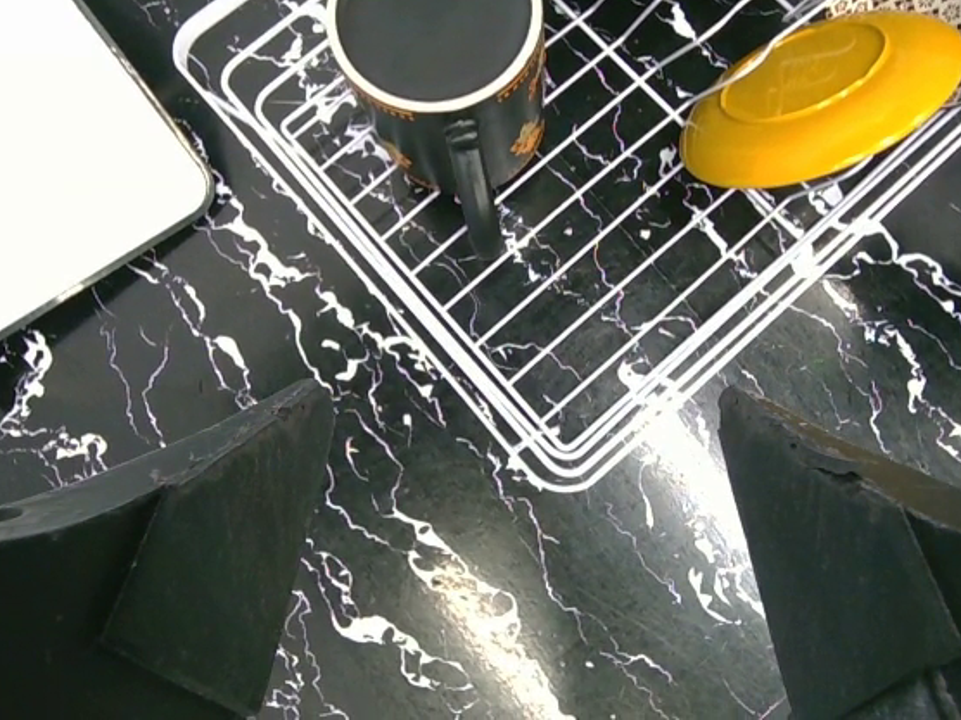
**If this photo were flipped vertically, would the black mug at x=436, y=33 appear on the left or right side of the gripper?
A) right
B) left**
B)

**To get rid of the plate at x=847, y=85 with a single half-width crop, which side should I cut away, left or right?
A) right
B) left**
A)

